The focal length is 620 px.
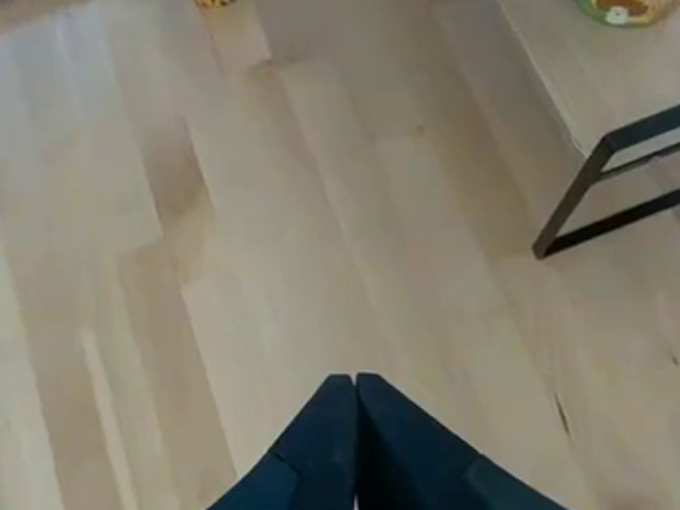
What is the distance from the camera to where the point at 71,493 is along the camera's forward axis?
46.3 centimetres

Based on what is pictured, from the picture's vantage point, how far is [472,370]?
0.466m

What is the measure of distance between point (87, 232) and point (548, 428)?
406 mm

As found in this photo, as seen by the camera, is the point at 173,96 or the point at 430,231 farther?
the point at 173,96

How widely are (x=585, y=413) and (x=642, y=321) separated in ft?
0.264

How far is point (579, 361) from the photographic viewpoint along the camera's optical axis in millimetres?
461

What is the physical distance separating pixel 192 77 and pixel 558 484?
0.450m

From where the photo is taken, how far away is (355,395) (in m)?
0.093

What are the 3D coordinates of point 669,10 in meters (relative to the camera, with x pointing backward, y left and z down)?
(-0.366, -0.182, -0.135)

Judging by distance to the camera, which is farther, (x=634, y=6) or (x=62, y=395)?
(x=62, y=395)

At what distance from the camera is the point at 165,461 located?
1.525 ft

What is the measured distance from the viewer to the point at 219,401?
475 millimetres

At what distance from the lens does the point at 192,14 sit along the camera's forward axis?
1.925ft

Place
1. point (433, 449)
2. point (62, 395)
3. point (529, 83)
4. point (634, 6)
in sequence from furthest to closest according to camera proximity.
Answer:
point (529, 83) → point (62, 395) → point (634, 6) → point (433, 449)

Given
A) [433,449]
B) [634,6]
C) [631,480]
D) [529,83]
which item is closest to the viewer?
[433,449]

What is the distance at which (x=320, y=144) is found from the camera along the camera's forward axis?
1.749 ft

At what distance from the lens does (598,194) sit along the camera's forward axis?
49.8 cm

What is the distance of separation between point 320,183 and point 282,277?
0.282ft

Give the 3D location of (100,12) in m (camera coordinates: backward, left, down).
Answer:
(-0.599, 0.234, -0.236)

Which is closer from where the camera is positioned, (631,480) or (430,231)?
(631,480)

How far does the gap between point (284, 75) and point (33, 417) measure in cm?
36.2

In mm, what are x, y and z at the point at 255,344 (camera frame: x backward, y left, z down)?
(-486, 68, 71)
